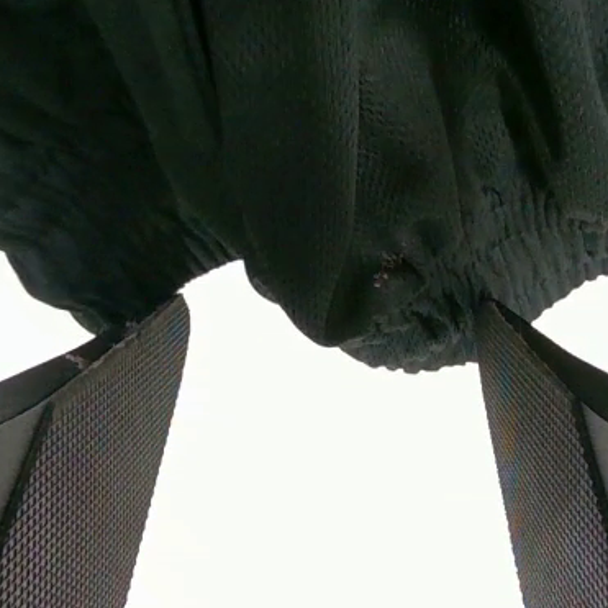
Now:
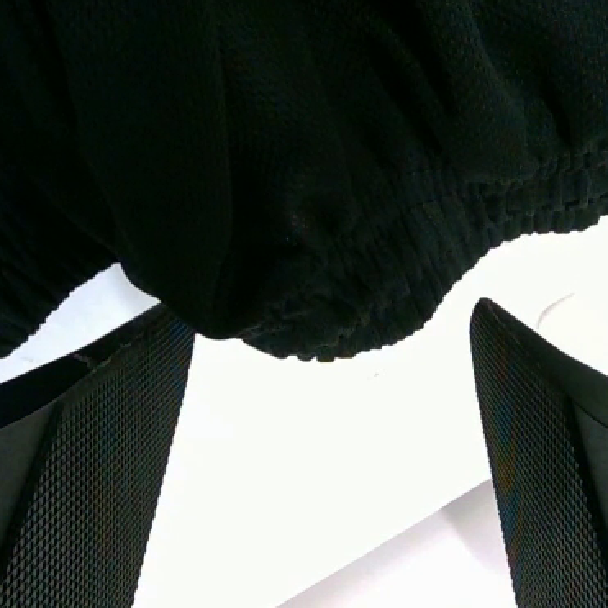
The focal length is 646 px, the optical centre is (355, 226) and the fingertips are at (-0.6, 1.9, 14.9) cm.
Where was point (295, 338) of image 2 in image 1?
[391, 350]
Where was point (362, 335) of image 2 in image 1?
[451, 351]
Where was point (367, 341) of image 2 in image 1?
[454, 357]
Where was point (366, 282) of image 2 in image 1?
[460, 302]
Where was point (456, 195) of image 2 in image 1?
[555, 228]
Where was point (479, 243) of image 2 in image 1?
[574, 275]
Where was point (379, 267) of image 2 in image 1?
[473, 289]
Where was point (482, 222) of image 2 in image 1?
[579, 256]
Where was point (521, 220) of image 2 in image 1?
out of view
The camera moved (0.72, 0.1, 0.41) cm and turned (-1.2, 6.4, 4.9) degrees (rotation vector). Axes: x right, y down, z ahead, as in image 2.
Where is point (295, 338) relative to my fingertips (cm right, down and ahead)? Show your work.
In image 1: (391, 350)
Lens distortion: small
With the camera's turn undone = (391, 350) rotated by (1.2, -6.4, -4.9) degrees = (329, 335)
Parallax in x = 329 - 295 = 34 px
Pixels from centre = 329 - 355 = -26 px
Depth = (focal length * move right - pixels from centre * move ahead) / parallax = (646 * 0.72 - (-26) * 0.41) / 34 = (465.12 - (-10.66)) / 34 = 475.78 / 34 = 14.0 cm
Right of the camera = (x - centre x) * depth / focal length = (295 - 355) * 14.0 / 646 = -1.3 cm
Down from the camera = (y - centre y) * depth / focal length = (338 - 226) * 14.0 / 646 = 2.4 cm
Offset = (right, down, depth) - fingertips = (-1.3, 2.4, 14.0) - (-0.6, 1.9, 14.9) = (-0.7, 0.5, -0.9) cm
Between the fingers? yes
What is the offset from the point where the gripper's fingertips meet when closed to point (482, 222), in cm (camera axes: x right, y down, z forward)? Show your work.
In image 1: (579, 256)
Lens distortion: too large to triangulate
Estimated depth ≈ 13.8 cm
Right of the camera = (x - centre x) * depth / focal length = (482 - 355) * 13.8 / 646 = 2.7 cm
Down from the camera = (y - centre y) * depth / focal length = (222 - 226) * 13.8 / 646 = -0.1 cm
Offset = (right, down, depth) - fingertips = (2.7, -0.1, 13.8) - (-0.6, 1.9, 14.9) = (3.3, -2.0, -1.1) cm
Between the fingers? no
